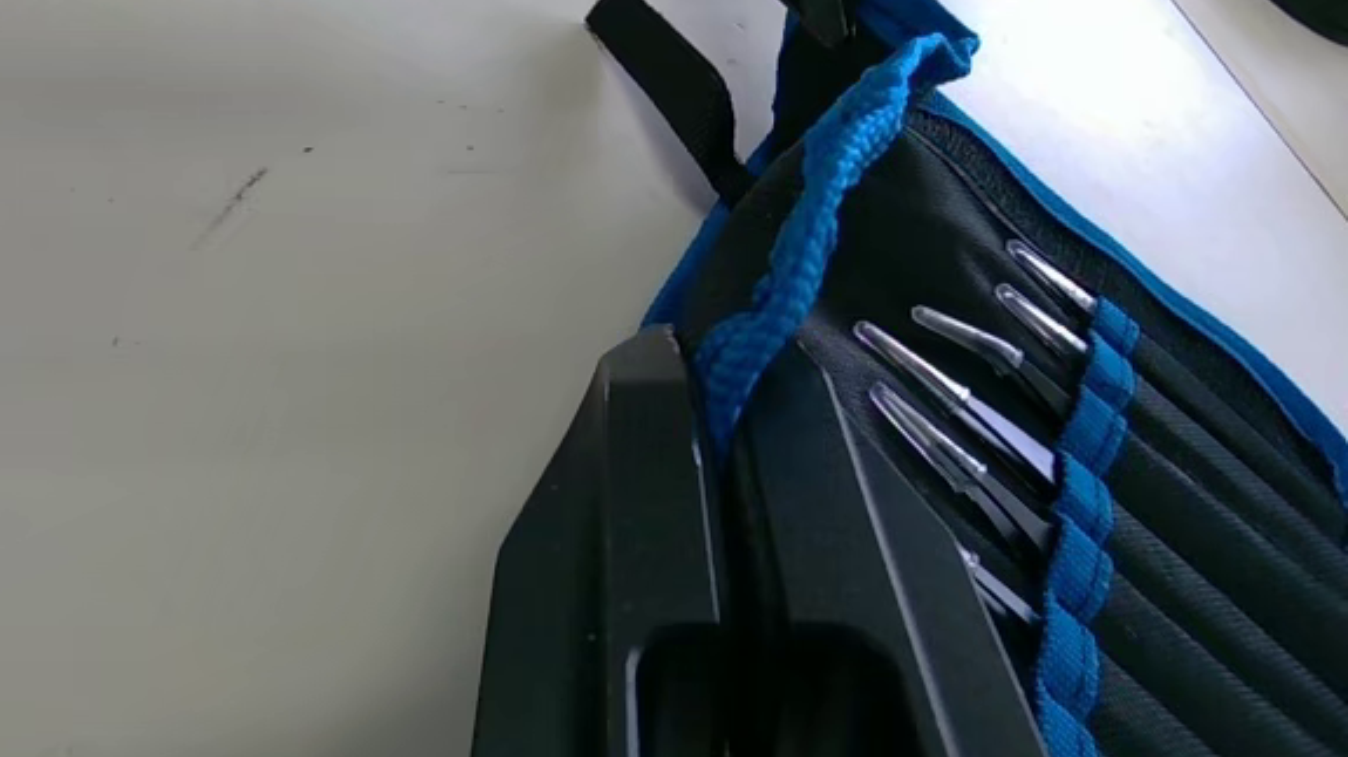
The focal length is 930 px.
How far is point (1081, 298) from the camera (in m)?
0.197
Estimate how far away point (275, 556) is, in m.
0.119
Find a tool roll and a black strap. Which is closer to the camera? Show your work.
Tool roll: at (1131, 486), depth ~ 17.0 cm
Black strap: at (669, 66), depth ~ 19.9 cm
Comparison: 17.0 < 19.9
Closer: tool roll
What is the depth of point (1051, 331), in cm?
18.6
